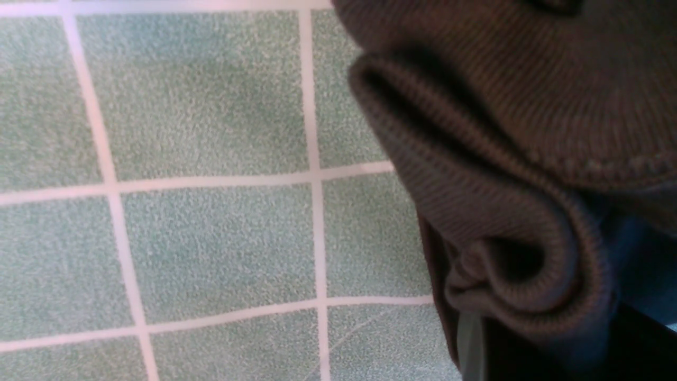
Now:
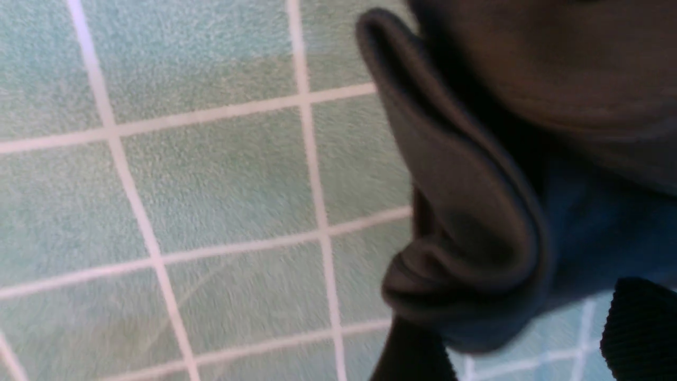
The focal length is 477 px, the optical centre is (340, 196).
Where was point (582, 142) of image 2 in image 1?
on the gripper
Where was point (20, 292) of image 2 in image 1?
[186, 325]
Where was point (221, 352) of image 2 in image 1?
out of view
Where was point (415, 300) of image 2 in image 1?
on the gripper
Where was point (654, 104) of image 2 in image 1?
on the gripper
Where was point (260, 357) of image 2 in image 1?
out of view
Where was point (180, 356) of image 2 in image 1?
out of view
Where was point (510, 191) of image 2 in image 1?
moved
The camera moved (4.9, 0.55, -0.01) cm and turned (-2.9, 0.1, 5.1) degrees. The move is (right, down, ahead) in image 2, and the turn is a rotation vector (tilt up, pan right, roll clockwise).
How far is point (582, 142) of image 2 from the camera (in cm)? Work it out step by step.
In image 1: it moves with the camera, so can't triangulate
Depth ≈ 8.1 cm
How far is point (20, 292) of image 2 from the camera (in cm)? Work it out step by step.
In image 1: (186, 325)
Lens distortion: small
Corrected for the turn = (186, 325) rotated by (2.9, -0.1, -5.1) degrees = (198, 312)
Shift in x = 198 − 20 = 178 px
Pixels from centre = 198 − 340 = -142 px
Depth = (focal length × move right − pixels from centre × move ahead) ÷ shift = (477 × 4.9 − (-142) × (-0.01)) ÷ 178 = (2337.3 − 1.42) ÷ 178 = 2335.88 ÷ 178 = 13.1 cm
